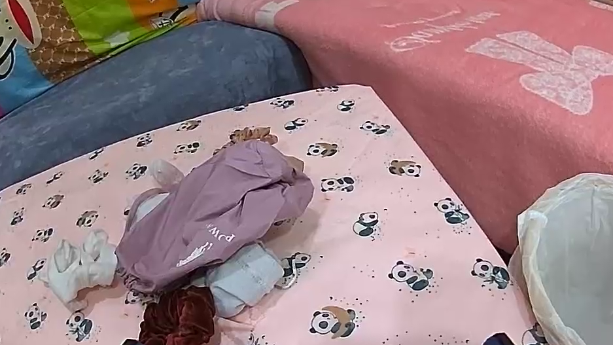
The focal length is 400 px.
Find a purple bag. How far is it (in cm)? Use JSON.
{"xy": [229, 201], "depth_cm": 32.4}
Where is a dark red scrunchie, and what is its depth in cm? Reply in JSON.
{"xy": [178, 325], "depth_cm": 29.3}
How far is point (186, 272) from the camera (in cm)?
28.4
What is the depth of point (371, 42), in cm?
59.5
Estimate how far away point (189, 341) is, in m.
0.265
